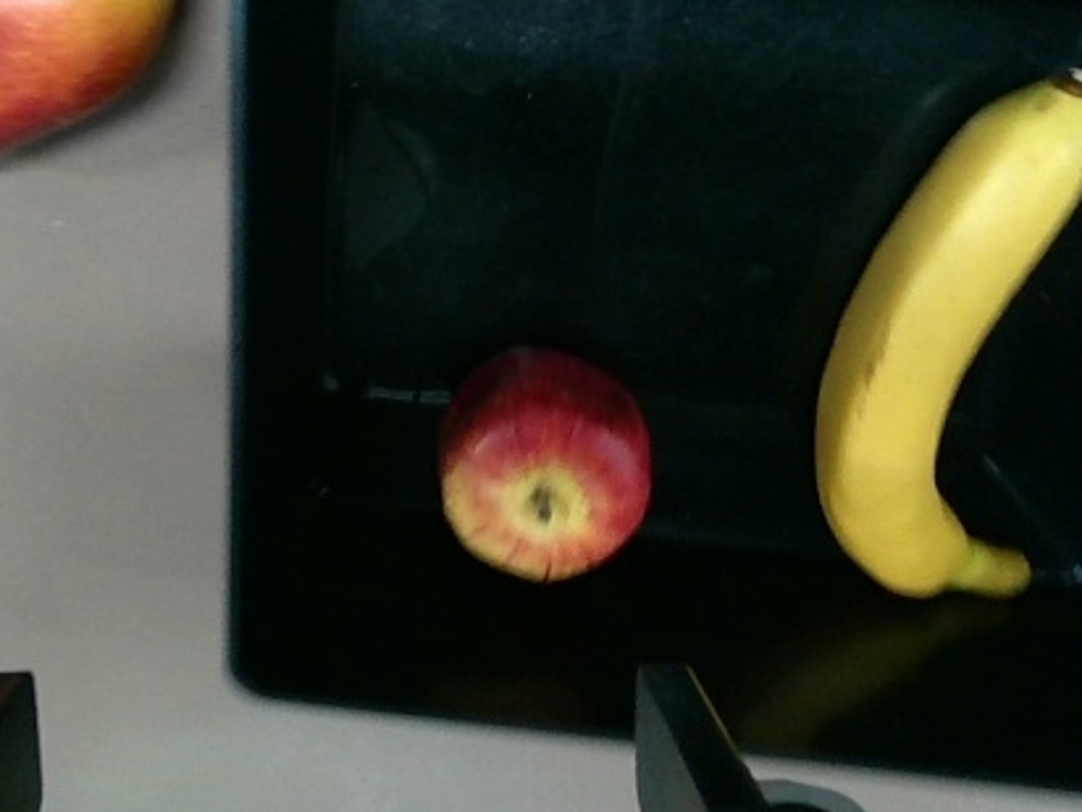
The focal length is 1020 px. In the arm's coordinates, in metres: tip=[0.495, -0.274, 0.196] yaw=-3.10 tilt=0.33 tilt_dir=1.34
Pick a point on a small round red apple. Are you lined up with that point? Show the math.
Small round red apple: pixel (547, 461)
Spot straight below the gripper: (429, 247)
Error right in the image ~ 0.039 m
Error up in the image ~ -0.047 m
Image right, in the arm's axes = (cos(yaw), sin(yaw)) = (cos(-3.10), sin(-3.10)) = (-0.999, -0.042)
Image up, in the arm's axes = (-sin(yaw), cos(yaw)) = (0.042, -0.999)
Move = error right * image right + error up * image up = 0.039 * (-0.999, -0.042) + (-0.047) * (0.042, -0.999) = (-0.041, 0.045) m
New position = tip + move = (0.495, -0.274) + (-0.041, 0.045) = (0.454, -0.229) m
Distance to move = sqrt((-0.041)**2 + 0.045**2) = 0.061 m
Lined up (within 0.02 m)? 0.061 >= 0.02, so no
